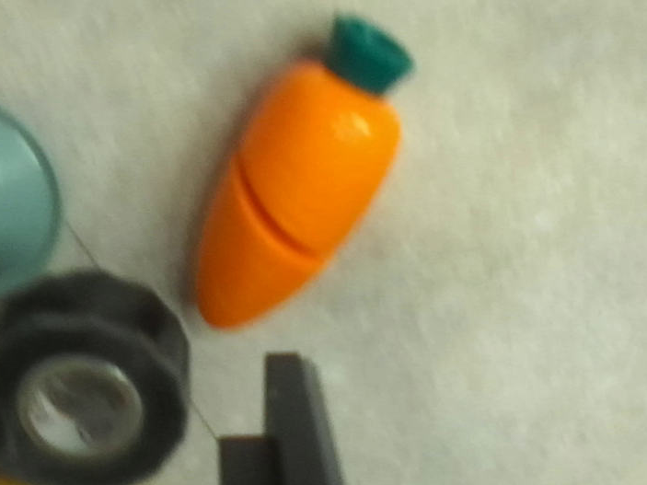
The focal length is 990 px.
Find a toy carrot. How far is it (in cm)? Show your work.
Position in the image: (308, 166)
Endpoints: (239, 144), (362, 215)
Span in pixels = sqrt((362 - 239)^2 + (215 - 144)^2) = 142 px
True span: about 3.2 cm
Depth = focal length * true span / span in pixels = 990 * 3.2 / 142 = 22.3 cm
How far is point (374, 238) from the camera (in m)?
0.261
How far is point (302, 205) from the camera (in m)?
0.221
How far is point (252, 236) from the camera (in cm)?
22.6
